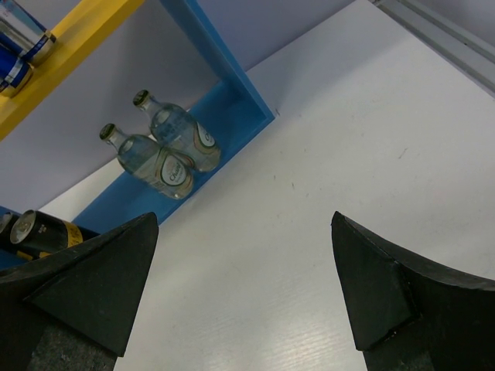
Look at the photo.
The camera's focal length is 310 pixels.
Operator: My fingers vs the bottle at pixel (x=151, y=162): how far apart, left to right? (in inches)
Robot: 5.9 in left
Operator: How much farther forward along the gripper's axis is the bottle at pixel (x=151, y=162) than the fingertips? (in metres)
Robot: 0.234 m
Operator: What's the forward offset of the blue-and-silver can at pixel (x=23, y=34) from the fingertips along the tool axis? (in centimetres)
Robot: 28.1 cm
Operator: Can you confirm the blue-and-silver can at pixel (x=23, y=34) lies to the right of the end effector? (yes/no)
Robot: No
